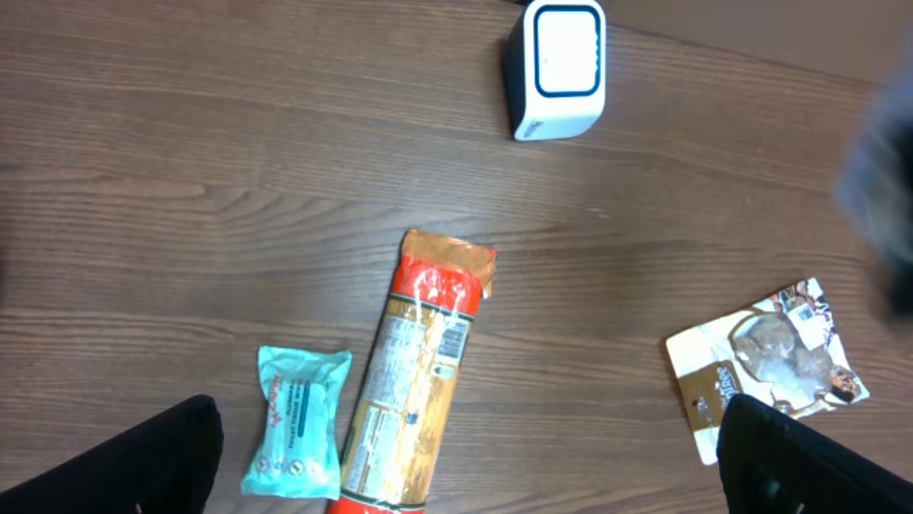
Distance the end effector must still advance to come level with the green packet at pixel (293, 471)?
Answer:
0.208 metres
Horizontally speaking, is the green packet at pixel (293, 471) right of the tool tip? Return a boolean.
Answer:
false
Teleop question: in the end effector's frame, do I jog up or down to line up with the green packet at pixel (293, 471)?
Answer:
down
